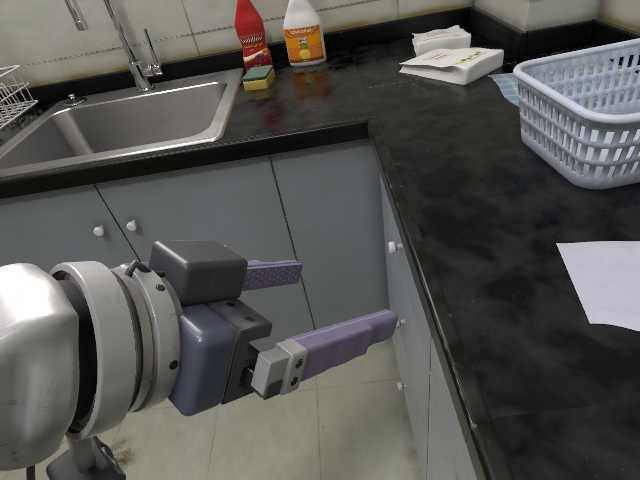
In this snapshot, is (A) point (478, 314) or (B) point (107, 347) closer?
(B) point (107, 347)

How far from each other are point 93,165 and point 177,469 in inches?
31.84

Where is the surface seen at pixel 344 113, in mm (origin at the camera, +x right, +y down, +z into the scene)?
(51, -264, 833)

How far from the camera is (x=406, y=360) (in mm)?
906

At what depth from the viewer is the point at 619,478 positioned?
276 millimetres

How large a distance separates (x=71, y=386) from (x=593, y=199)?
1.883ft

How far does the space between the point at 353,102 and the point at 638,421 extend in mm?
737

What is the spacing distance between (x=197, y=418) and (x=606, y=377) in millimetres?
1108

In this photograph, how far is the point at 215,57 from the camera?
1194 mm

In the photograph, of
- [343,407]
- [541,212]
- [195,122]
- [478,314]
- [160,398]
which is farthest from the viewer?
[195,122]

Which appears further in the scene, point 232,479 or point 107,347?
point 232,479

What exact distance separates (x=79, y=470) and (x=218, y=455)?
1.02 metres

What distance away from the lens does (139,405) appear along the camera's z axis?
0.16 metres

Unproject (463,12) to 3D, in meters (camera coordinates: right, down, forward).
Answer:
(0.412, -0.653, 1.146)

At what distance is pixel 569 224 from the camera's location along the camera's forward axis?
47.6 centimetres

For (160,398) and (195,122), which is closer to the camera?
(160,398)

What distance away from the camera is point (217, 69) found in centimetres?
121.6

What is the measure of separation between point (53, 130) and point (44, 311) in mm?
1265

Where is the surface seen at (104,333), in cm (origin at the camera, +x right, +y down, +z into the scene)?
(-7.5, 3.3, 14.0)

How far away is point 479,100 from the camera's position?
778 mm

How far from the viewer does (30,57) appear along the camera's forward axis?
1.19m

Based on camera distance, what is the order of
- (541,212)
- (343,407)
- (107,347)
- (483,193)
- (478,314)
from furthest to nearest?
(343,407) → (483,193) → (541,212) → (478,314) → (107,347)

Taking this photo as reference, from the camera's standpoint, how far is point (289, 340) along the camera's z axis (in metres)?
0.19
